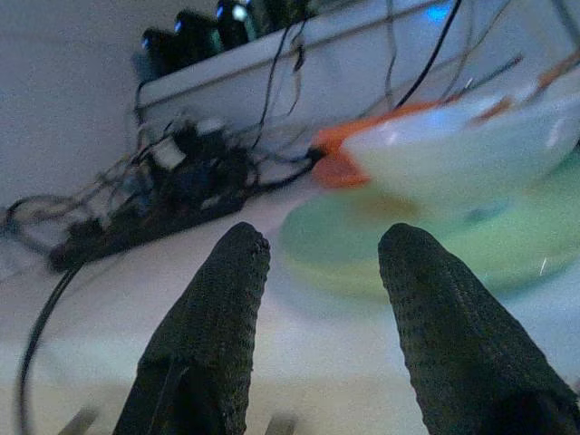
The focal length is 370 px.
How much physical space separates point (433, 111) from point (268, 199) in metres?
0.246

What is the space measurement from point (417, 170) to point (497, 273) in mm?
74

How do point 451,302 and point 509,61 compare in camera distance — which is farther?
point 509,61

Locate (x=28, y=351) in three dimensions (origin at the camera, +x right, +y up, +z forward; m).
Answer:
(-0.188, -0.095, 0.261)

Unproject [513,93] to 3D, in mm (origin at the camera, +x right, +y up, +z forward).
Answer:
(168, 94, 279)

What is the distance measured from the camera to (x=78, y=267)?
1.438ft

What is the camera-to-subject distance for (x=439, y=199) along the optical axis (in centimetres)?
23.9

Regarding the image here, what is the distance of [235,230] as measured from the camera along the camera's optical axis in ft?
0.315

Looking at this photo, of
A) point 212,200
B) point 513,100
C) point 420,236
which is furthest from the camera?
point 212,200

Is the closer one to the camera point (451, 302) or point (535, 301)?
point (451, 302)

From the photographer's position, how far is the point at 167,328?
6.5 cm

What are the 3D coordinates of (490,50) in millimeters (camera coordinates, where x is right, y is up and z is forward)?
(298, 252, 552)

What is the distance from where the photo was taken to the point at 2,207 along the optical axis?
0.496 m

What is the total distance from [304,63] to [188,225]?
0.356 meters

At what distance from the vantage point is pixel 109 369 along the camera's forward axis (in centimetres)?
27.7

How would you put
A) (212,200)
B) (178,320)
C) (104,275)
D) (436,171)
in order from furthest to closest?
(212,200)
(104,275)
(436,171)
(178,320)

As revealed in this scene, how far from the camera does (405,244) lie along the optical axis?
0.087 m

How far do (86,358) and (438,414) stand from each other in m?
0.286

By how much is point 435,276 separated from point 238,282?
39 mm

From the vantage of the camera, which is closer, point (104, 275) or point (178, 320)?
point (178, 320)

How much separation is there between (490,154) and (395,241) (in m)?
0.153

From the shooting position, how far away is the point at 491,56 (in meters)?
0.554

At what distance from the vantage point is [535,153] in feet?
0.703
